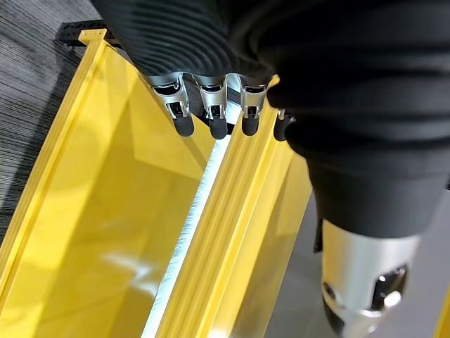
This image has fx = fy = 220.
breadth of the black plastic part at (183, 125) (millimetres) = 13
